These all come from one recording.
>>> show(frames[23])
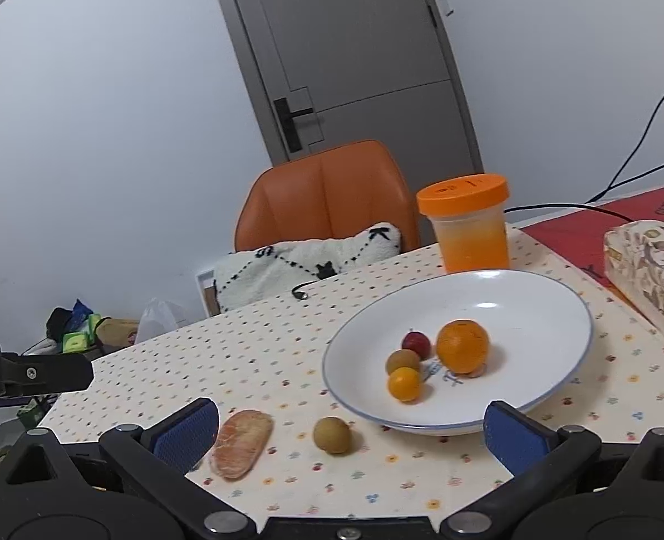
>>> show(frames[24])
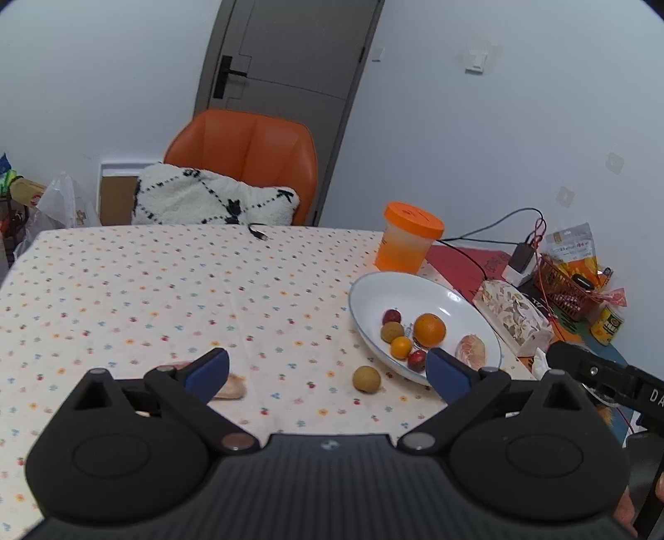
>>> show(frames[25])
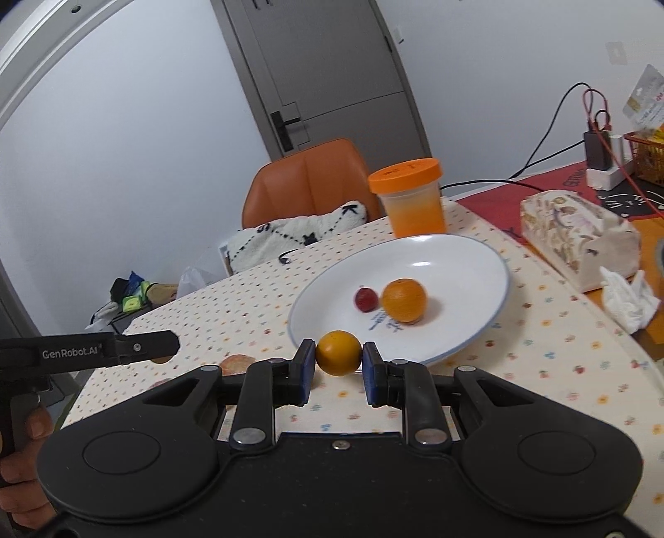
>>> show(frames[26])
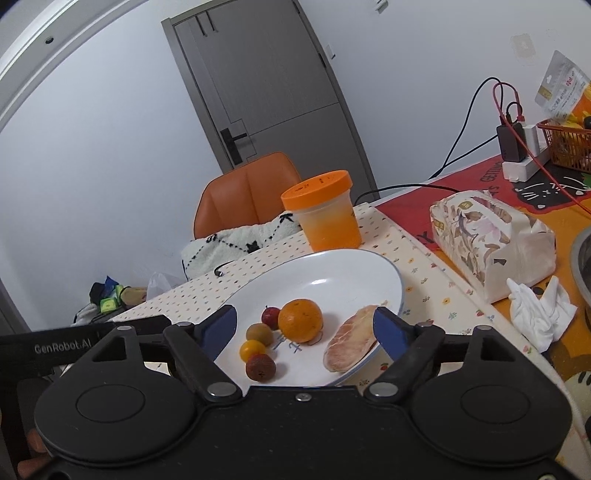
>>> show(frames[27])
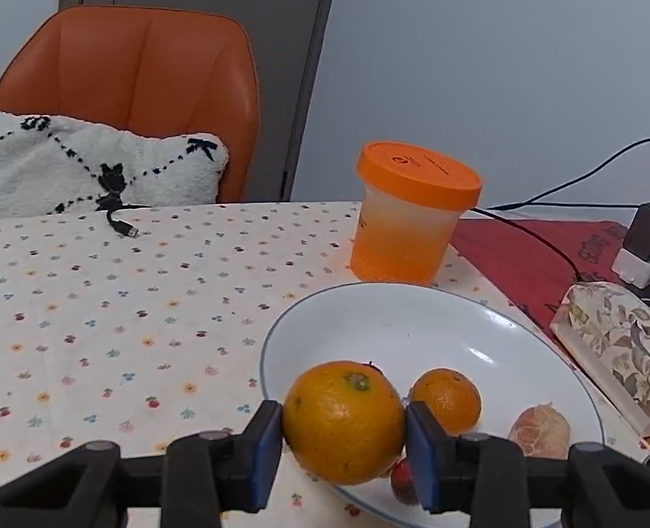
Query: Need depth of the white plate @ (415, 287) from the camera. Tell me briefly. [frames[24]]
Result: 423mm from the camera.
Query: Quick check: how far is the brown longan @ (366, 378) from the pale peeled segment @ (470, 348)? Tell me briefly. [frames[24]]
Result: Best guess: 148mm.
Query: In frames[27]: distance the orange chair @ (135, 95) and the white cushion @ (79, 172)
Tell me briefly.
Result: Around 195mm.
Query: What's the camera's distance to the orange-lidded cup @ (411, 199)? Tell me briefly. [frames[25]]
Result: About 373mm from the camera.
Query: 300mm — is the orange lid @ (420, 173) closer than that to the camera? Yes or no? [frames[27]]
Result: no
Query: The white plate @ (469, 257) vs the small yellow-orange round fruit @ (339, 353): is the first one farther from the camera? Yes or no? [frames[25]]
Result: yes
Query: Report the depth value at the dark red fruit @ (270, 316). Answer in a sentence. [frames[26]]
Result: That's 275mm.
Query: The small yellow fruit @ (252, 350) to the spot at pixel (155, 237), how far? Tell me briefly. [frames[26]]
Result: approx 1690mm
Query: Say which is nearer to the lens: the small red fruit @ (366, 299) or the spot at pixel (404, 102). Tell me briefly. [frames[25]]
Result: The small red fruit @ (366, 299), I think.
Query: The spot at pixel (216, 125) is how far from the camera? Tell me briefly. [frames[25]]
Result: Approximately 1457mm.
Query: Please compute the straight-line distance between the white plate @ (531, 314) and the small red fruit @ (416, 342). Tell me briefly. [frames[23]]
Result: Somewhere around 98mm.
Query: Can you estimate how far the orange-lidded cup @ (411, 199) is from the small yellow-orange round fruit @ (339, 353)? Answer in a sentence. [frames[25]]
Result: It comes to 291mm.
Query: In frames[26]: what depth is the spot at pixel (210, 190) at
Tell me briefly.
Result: Looks like 983mm.
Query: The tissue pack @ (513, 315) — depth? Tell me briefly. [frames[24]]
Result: Looks like 405mm.
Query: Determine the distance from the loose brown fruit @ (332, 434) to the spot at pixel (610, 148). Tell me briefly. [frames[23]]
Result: Approximately 1001mm.
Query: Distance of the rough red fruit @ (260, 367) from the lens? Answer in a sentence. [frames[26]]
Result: That's 207mm.
